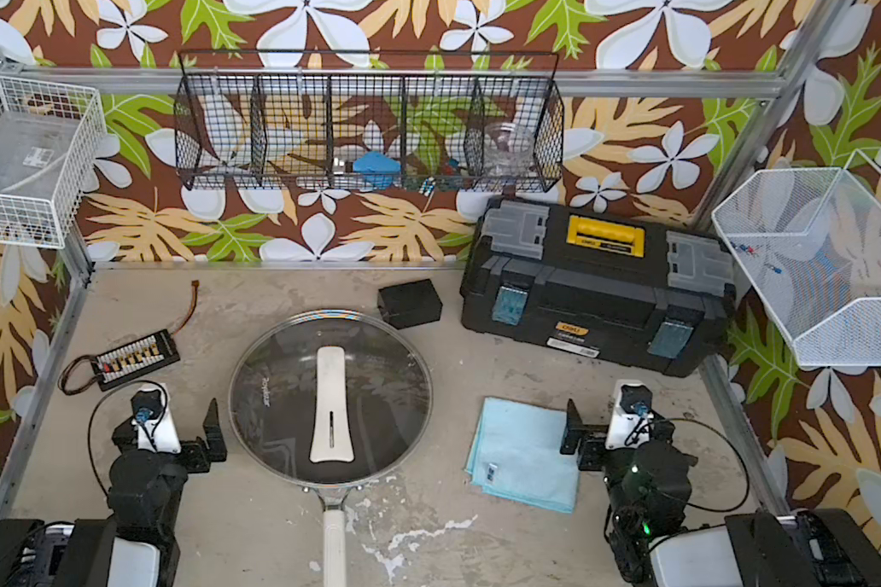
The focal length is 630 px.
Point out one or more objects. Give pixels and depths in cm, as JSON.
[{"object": "black wire basket", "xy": [332, 119], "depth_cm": 98.6}, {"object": "blue object in basket", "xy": [378, 169], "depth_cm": 96.4}]
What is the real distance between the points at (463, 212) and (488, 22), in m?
0.353
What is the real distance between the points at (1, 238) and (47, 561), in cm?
47.9
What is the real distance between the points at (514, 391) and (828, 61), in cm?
66.6
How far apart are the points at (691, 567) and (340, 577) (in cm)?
37.8
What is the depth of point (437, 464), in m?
0.964
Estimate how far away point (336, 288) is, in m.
1.202
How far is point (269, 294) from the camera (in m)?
1.193
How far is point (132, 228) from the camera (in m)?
1.208
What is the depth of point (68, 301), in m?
1.235
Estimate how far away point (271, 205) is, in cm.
117.5
